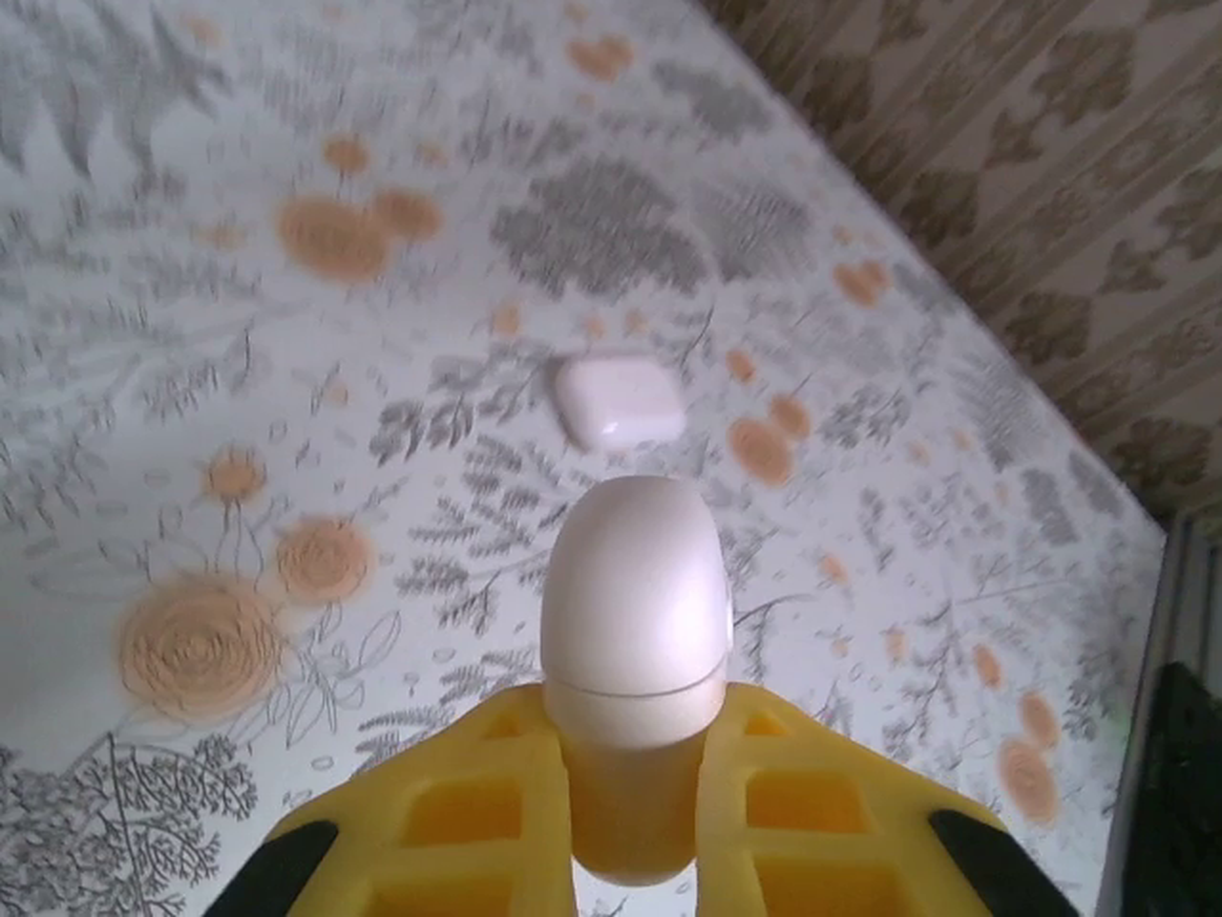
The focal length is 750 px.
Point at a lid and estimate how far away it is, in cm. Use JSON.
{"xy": [638, 625], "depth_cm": 7.4}
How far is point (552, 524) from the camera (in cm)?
28.9
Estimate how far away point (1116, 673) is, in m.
0.446
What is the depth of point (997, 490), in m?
0.485
